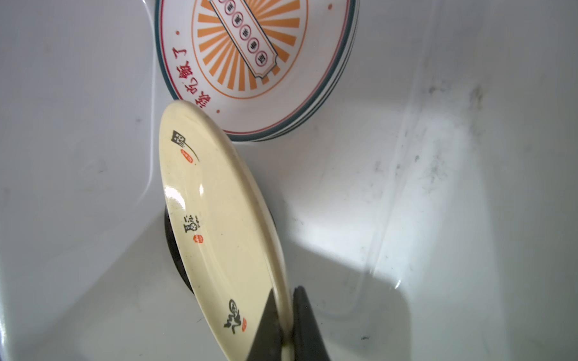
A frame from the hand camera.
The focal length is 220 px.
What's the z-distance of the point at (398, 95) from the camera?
16.2cm
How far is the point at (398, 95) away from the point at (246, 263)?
15.5cm
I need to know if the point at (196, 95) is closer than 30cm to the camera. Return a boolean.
True
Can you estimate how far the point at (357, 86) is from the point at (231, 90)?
10.8cm
